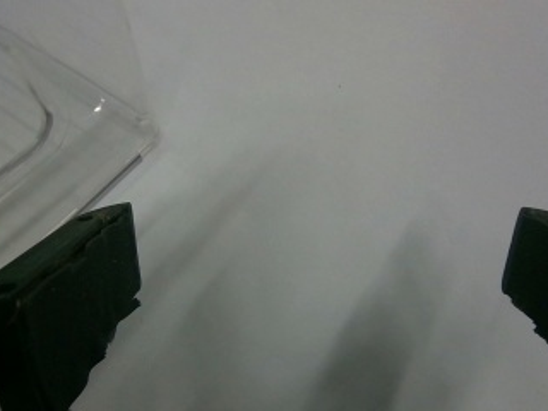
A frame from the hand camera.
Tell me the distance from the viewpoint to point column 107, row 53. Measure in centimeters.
16.6 cm
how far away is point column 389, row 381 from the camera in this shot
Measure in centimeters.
11.4 cm
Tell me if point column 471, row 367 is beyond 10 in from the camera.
nope
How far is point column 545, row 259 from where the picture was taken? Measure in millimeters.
75 mm
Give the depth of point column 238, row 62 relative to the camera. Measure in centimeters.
17.0 cm
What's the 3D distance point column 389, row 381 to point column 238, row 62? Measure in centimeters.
14.2 cm
